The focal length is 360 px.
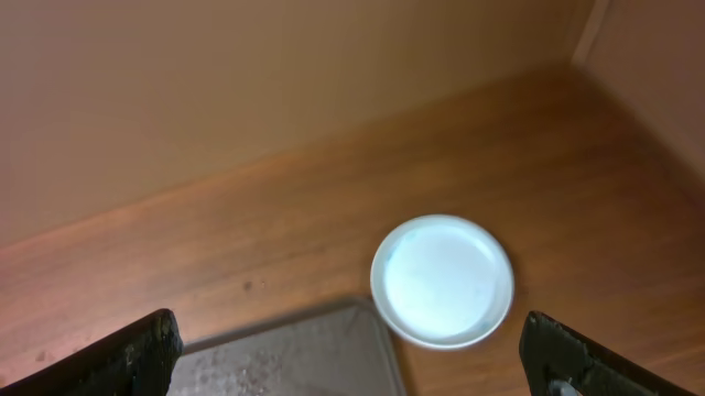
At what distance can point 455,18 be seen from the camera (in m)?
0.57

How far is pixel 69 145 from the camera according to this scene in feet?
1.86

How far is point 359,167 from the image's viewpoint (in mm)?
651

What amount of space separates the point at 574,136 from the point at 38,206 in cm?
96.3

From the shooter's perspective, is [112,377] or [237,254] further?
[237,254]

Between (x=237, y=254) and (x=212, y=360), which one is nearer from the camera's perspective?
(x=212, y=360)

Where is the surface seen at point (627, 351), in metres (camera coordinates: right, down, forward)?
(0.330, 0.184, 0.420)

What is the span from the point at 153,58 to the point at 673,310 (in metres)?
0.75

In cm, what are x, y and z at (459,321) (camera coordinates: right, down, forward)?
(14.5, 16.4, 46.8)

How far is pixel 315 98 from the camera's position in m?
0.62

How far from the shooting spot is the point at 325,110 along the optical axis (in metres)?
0.65

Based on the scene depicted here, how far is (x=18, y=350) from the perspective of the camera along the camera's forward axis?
0.57 metres

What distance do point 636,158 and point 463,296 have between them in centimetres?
36.3

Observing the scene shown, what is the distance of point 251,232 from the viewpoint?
0.62 meters

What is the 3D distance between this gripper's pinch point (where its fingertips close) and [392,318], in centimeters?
40.5

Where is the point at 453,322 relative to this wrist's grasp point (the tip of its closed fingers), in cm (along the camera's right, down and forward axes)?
(13.7, 13.1, 37.4)

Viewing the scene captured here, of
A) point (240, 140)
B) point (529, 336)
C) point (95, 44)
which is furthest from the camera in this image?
point (240, 140)

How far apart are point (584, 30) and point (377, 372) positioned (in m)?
0.69

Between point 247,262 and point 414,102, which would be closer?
point 247,262

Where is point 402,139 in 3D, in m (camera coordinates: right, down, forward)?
(0.100, -0.108, 0.669)

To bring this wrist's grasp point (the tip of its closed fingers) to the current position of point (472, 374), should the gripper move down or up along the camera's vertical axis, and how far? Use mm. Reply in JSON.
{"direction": "down", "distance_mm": 184}

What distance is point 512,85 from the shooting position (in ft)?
2.27

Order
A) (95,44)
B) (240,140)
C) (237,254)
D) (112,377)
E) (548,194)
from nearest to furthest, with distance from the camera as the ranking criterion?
(112,377) < (95,44) < (548,194) < (237,254) < (240,140)

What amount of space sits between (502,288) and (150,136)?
594 millimetres

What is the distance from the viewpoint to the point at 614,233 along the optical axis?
1.638ft

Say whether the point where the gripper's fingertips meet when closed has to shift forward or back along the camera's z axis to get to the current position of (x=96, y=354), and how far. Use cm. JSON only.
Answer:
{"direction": "back", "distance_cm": 2.8}

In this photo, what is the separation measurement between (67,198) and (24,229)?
128 mm
